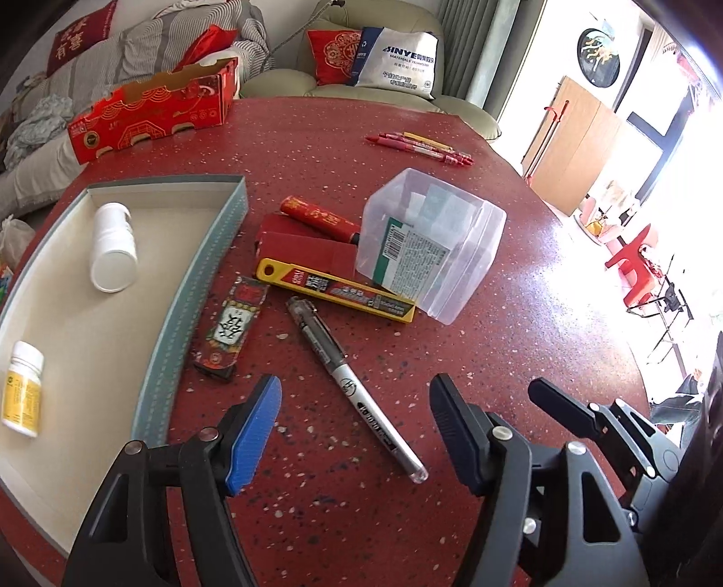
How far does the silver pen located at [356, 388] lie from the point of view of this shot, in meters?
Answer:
0.15 m
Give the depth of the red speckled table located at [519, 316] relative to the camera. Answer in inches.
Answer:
8 in
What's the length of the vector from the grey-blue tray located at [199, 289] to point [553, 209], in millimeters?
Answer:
2252 mm
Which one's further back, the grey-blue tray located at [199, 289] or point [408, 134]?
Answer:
point [408, 134]
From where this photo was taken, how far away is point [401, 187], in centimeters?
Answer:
16 cm
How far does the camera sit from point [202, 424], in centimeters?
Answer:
13 cm
